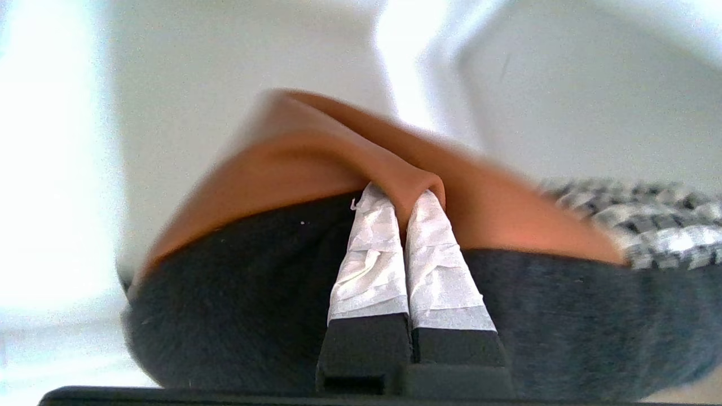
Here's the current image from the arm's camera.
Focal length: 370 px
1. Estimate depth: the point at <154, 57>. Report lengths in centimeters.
52.5 centimeters.
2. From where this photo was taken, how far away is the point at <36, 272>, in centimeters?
37.6 centimeters.
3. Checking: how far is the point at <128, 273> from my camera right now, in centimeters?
41.1 centimeters.
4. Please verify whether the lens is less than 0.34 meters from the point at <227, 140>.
No.
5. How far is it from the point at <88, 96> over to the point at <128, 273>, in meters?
0.242 meters.
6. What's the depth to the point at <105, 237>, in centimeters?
41.7 centimeters.
